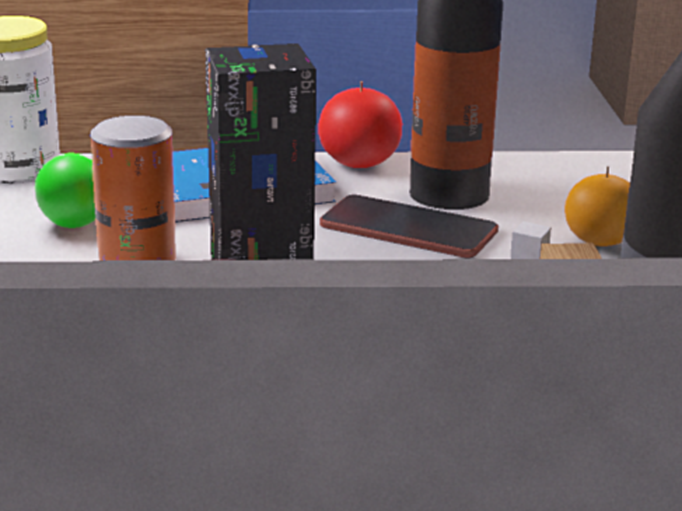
(1) Checking: how far is the cube at pixel (x=528, y=240) from my camera right now? A rough figure will do.
Solution: The estimated depth of the cube at pixel (x=528, y=240) from the camera is 114 cm.
(2) What is the Euclidean distance between the can at pixel (x=133, y=189) and the bottle at pixel (x=457, y=60)? A rough figure will do.
Solution: The vector from the can at pixel (x=133, y=189) to the bottle at pixel (x=457, y=60) has a length of 32 cm.
(3) Depth check: which is nearer the camera, point (x=252, y=172) or the bottle at pixel (x=457, y=60)?
Solution: From the camera's viewpoint, the closer of point (x=252, y=172) and the bottle at pixel (x=457, y=60) is point (x=252, y=172).
(4) the camera and the can at pixel (x=133, y=189) more than 160 cm apart? Reply YES or NO.
Solution: NO
